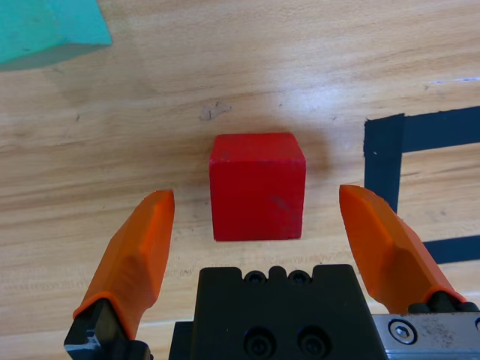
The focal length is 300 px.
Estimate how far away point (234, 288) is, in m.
0.08
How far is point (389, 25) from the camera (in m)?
0.13
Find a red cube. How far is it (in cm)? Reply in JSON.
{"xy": [256, 188], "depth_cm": 12.3}
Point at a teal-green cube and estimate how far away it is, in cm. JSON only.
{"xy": [45, 31], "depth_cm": 9.9}
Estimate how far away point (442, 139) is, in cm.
15.6
